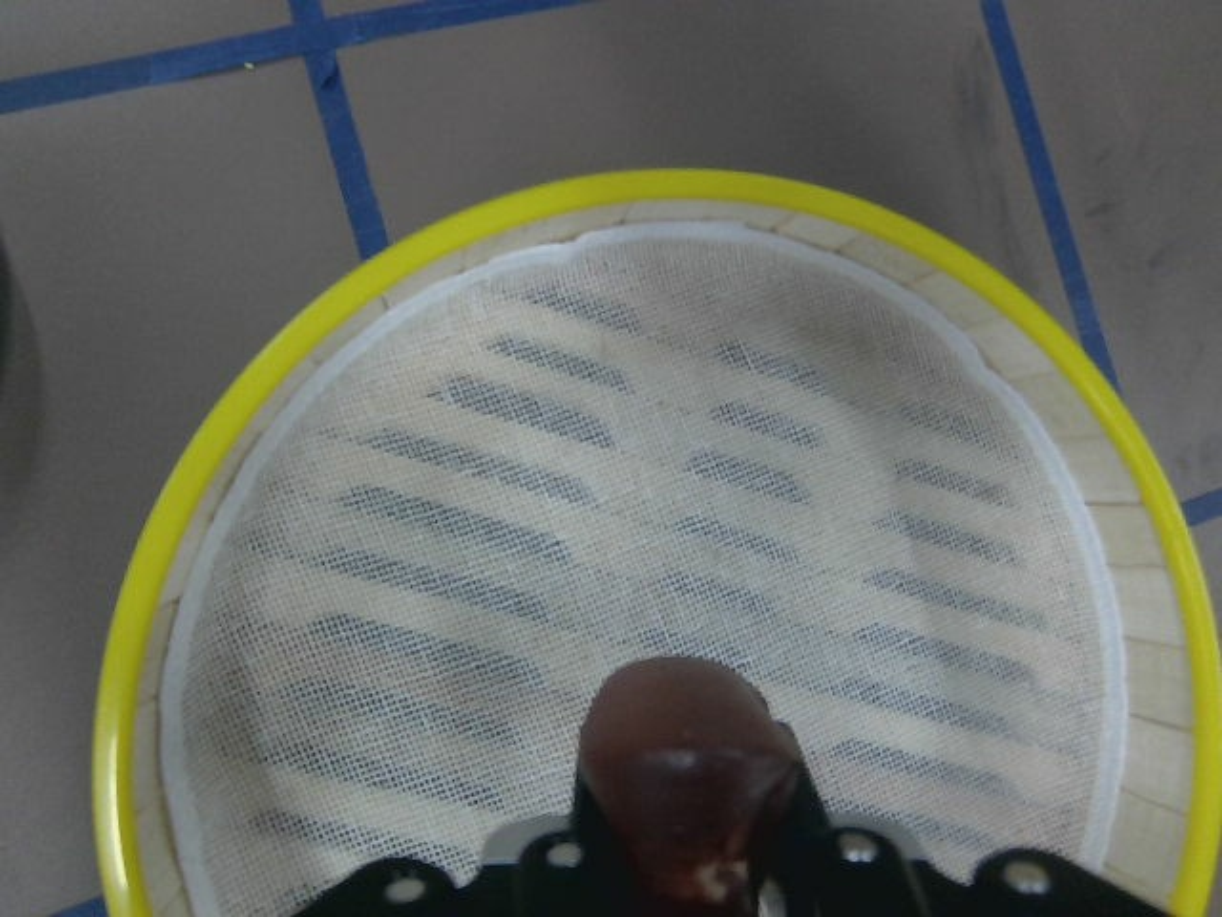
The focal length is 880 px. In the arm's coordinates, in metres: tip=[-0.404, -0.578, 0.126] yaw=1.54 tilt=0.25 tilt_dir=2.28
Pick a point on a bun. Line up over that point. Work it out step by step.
Bun: at (686, 755)
Spot straight below the gripper: (684, 778)
Offset right in the picture ≈ -0.008 m
Offset up in the picture ≈ 0.013 m
Picture right, in the arm's axes = (cos(yaw), sin(yaw)) = (cos(1.54), sin(1.54)) = (0.031, 1.000)
Picture up, in the arm's axes = (-sin(yaw), cos(yaw)) = (-1.000, 0.031)
Move = offset right × picture right + offset up × picture up = -0.008 × (0.031, 1.000) + 0.013 × (-1.000, 0.031) = (-0.013, -0.008) m
Target = tip + move = (-0.404, -0.578) + (-0.013, -0.008) = (-0.417, -0.586) m
Length of the move = √((-0.013)² + (-0.008)²) = 0.015 m
Lined up before the move (within 0.02 m)? 0.015 < 0.02, so yes
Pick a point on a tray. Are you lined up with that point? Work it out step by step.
Tray: at (151, 612)
Spot straight below the gripper: (684, 778)
Offset right in the picture ≈ -0.095 m
Offset up in the picture ≈ 0.031 m
Picture right, in the arm's axes = (cos(yaw), sin(yaw)) = (cos(1.54), sin(1.54)) = (0.031, 1.000)
Picture up, in the arm's axes = (-sin(yaw), cos(yaw)) = (-1.000, 0.031)
Move = offset right × picture right + offset up × picture up = -0.095 × (0.031, 1.000) + 0.031 × (-1.000, 0.031) = (-0.034, -0.094) m
Target = tip + move = (-0.404, -0.578) + (-0.034, -0.094) = (-0.438, -0.672) m
Length of the move = √((-0.034)² + (-0.094)²) = 0.100 m
Lined up (within 0.02 m)? 0.100 ≥ 0.02, so no
